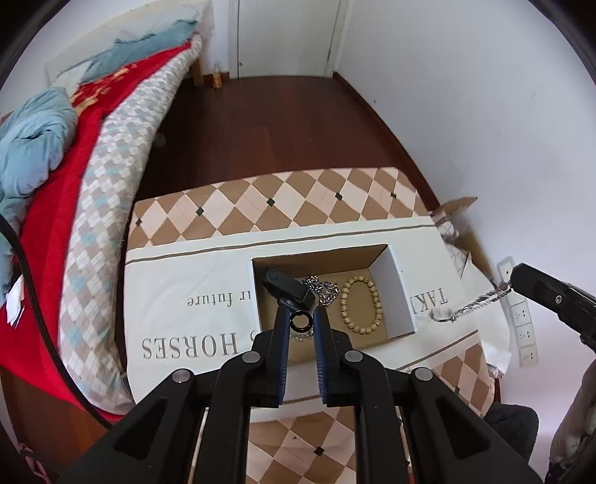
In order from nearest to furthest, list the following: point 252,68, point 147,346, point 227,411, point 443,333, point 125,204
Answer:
point 227,411
point 147,346
point 443,333
point 125,204
point 252,68

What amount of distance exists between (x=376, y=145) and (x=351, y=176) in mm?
1014

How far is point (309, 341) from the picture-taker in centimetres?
28.4

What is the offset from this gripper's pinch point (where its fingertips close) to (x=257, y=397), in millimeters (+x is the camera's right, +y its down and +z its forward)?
(-15, 16, -63)

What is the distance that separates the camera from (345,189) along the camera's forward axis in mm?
406

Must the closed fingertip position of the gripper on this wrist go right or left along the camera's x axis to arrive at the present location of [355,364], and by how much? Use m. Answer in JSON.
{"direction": "right", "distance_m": 0.020}

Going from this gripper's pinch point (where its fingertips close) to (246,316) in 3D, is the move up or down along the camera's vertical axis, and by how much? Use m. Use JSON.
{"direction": "down", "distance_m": 0.050}

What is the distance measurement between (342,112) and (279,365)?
1.655 metres

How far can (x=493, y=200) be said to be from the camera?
0.638 metres

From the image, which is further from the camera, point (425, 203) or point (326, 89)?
point (326, 89)

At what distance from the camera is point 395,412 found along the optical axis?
0.052 metres

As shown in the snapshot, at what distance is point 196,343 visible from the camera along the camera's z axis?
26.3 centimetres

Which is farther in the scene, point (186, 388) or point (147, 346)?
point (147, 346)

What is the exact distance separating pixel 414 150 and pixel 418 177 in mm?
155

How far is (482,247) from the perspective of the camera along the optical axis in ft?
2.376

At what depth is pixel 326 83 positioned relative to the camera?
1590mm

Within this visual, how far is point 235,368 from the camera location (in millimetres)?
75

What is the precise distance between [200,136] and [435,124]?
1.252m

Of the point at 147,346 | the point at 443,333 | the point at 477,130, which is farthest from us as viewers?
the point at 477,130

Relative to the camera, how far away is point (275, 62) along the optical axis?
1458 millimetres

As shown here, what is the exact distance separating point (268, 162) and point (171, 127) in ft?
2.476

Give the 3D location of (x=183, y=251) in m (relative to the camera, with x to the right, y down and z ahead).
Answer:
(-0.178, -0.002, 0.318)

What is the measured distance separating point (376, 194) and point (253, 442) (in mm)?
458

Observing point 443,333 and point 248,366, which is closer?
point 248,366

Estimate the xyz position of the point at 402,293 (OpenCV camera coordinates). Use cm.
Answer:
(12.6, 5.1, 25.7)

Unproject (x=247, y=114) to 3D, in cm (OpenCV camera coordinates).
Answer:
(-32.5, -86.8, 122.3)

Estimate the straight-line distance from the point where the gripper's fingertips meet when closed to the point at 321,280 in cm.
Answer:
19.5
